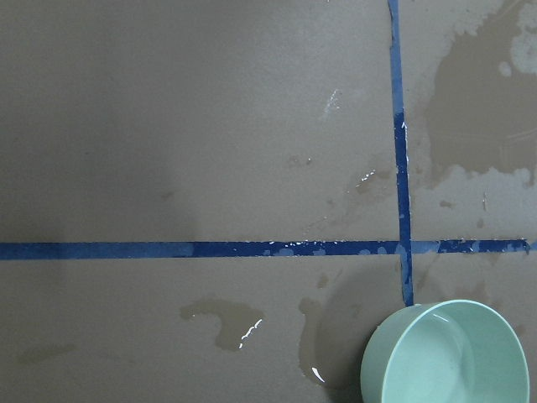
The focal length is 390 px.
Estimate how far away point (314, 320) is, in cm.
27.0
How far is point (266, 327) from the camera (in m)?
0.259
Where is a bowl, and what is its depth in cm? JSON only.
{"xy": [445, 353], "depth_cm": 29.0}
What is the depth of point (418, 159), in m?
0.308
